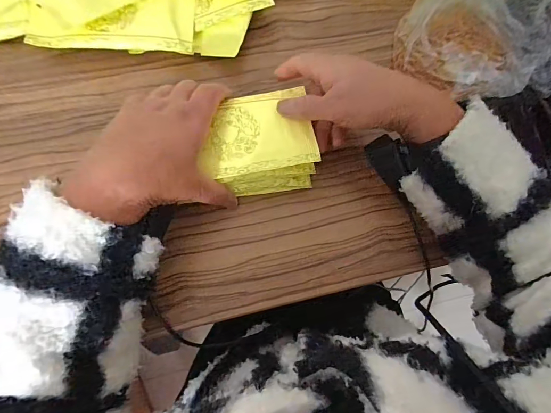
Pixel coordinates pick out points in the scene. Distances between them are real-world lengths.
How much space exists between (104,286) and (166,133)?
124 mm

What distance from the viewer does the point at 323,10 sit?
440 millimetres

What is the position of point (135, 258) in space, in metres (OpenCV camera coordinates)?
(-0.103, 0.040, 0.266)

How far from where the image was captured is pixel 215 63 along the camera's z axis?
0.42 meters

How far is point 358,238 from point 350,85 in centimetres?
15.5

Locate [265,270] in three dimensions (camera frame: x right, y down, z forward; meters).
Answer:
(-0.008, 0.066, 0.347)

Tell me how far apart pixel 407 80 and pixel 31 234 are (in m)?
0.30

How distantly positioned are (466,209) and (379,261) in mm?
106

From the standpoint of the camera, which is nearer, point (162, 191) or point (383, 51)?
point (162, 191)

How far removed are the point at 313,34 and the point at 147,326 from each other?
0.38 m

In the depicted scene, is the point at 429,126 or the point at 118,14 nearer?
the point at 429,126

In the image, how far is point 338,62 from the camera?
11.89 inches

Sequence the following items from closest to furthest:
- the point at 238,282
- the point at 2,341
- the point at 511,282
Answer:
the point at 2,341
the point at 511,282
the point at 238,282

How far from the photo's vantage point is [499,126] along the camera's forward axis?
0.899ft

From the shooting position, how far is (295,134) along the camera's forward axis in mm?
334

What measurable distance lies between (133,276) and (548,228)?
1.108 ft

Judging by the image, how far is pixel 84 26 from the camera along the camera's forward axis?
15.92 inches

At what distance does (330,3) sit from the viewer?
17.42 inches

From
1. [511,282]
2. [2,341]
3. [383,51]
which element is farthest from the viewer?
[383,51]

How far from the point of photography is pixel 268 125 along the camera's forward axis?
0.34 m

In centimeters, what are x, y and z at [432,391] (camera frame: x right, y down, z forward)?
(8.3, 9.8, 16.6)

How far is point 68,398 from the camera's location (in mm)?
254
